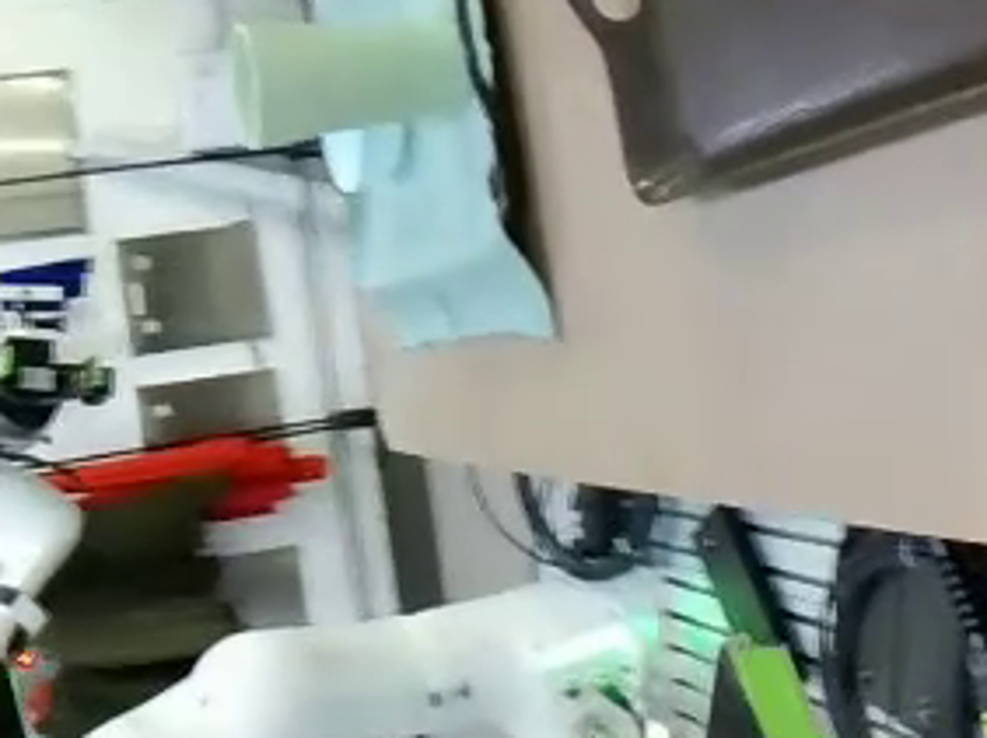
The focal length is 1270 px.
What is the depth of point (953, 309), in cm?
44.4
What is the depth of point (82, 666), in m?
4.015
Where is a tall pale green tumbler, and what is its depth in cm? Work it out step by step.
Pixel: (313, 78)
Endpoints: (345, 25), (357, 129)
Size in the image = sqrt((357 - 345)^2 + (129 - 25)^2) = 105 px
Physical size ≈ 7.2 cm
Distance from the camera = focal length * physical size / size in the image = 1270 * 7.2 / 105 = 87.1 cm
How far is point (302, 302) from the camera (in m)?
4.657
